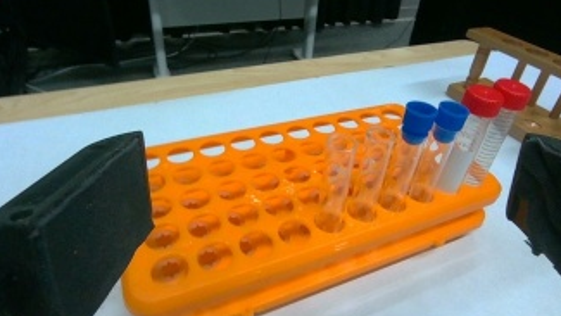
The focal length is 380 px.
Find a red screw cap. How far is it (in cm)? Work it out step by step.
Pixel: (482, 101)
Edges: (465, 92), (499, 109)
Span in the image = √((499 − 465)² + (109 − 92)²) = 38 px
Actual span ≈ 2.0 cm
Depth = focal length × actual span / span in the image = 380 × 2.0 / 38 = 20.0 cm
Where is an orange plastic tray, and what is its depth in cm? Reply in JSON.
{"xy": [235, 256], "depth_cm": 19.4}
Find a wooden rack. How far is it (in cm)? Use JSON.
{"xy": [541, 120], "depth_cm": 40.7}
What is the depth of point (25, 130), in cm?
34.4
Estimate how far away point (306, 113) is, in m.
0.412
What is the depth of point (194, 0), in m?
1.655
